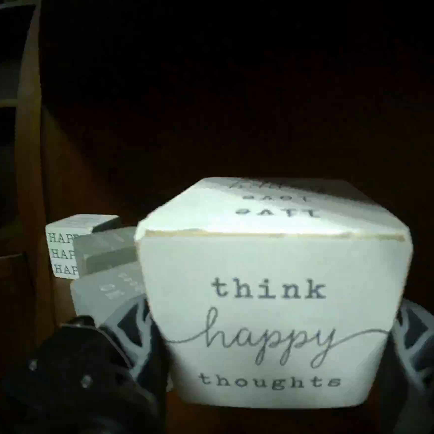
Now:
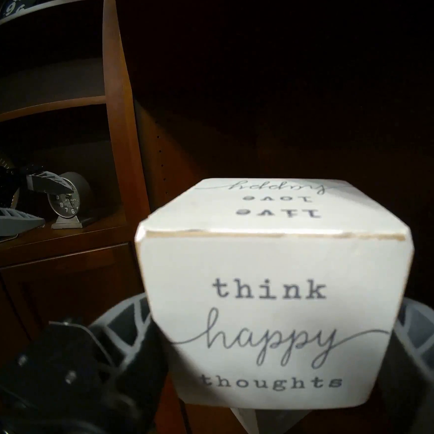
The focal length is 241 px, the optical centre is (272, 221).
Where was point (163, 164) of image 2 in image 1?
[62, 171]
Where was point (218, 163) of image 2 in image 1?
[120, 173]
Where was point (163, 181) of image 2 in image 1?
[61, 189]
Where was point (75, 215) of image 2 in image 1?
out of view
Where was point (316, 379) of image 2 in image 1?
moved
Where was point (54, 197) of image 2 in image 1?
out of view
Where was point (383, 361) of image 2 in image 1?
on the gripper
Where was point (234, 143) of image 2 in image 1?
[139, 155]
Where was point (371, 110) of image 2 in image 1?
[255, 133]
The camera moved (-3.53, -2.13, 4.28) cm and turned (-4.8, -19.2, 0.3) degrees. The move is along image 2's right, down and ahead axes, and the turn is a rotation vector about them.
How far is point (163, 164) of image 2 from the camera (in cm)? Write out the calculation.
Match in image 1: (62, 171)
Lens distortion: too large to triangulate
Depth ~ 53.8 cm
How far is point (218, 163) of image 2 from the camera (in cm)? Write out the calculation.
Match in image 1: (120, 173)
Lens distortion: too large to triangulate
Depth ~ 59.8 cm
